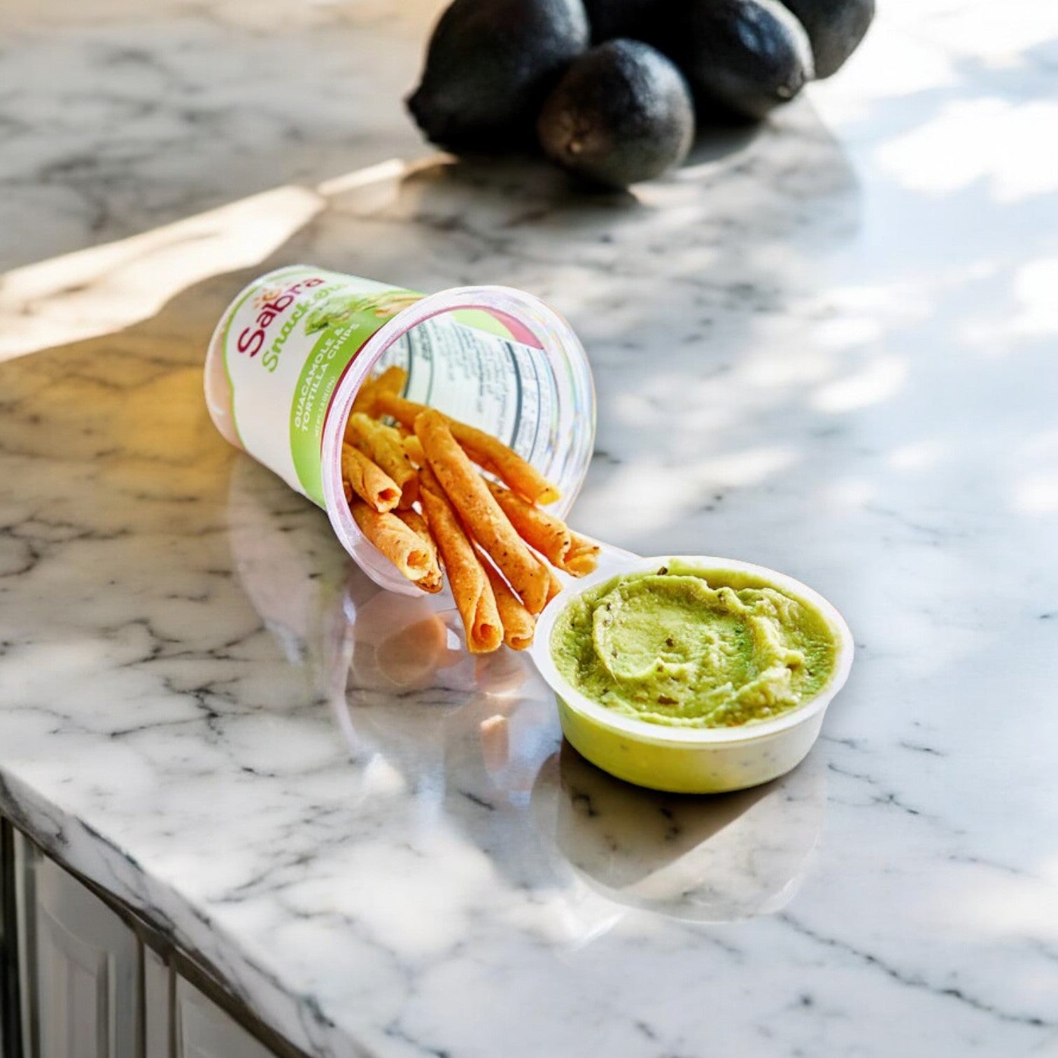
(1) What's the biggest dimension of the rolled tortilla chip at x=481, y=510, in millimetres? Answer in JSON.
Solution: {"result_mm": 67}
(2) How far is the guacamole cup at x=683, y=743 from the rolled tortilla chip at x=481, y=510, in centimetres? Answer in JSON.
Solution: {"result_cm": 11.7}
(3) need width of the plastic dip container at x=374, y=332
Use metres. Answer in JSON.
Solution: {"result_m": 0.093}
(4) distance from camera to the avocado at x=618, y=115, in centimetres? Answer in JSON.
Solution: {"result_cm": 93.1}
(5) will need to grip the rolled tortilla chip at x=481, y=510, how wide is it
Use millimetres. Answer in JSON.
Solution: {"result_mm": 11}
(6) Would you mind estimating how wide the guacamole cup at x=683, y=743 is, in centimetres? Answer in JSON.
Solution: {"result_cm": 7.1}
